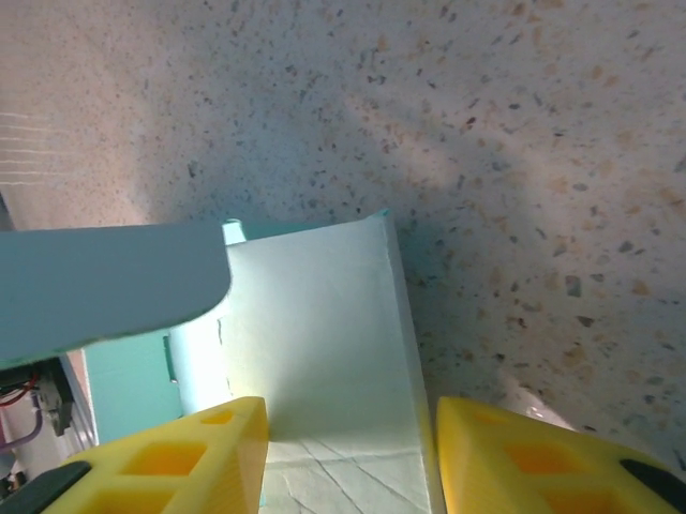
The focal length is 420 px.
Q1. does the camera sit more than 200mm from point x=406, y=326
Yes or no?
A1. No.

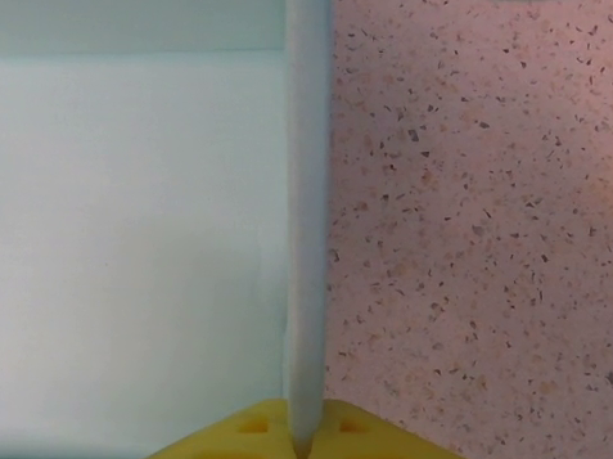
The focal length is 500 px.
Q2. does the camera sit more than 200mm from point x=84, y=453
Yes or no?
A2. No.

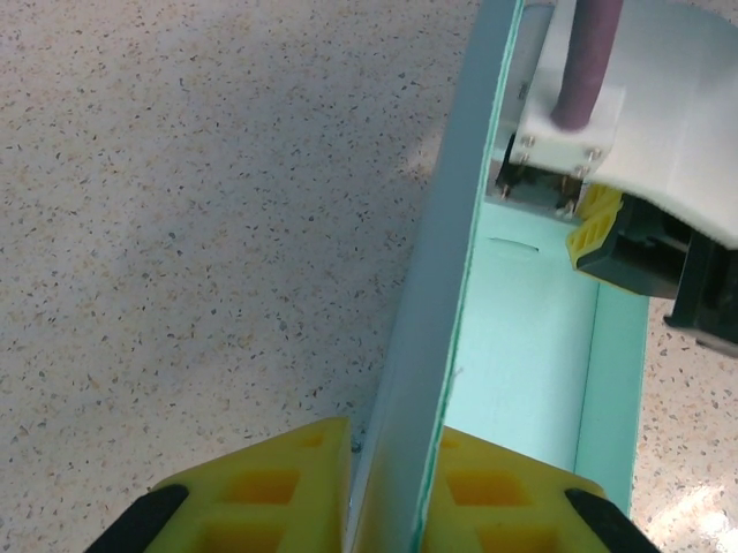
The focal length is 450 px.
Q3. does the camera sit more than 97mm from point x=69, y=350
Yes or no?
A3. Yes.

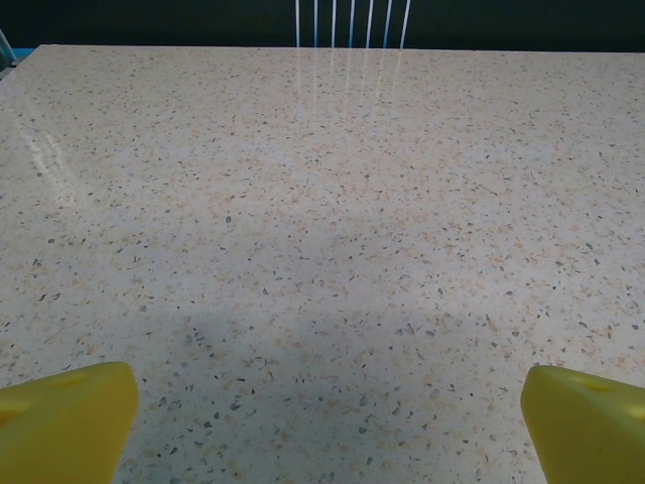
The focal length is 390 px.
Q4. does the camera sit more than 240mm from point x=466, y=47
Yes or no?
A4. Yes.

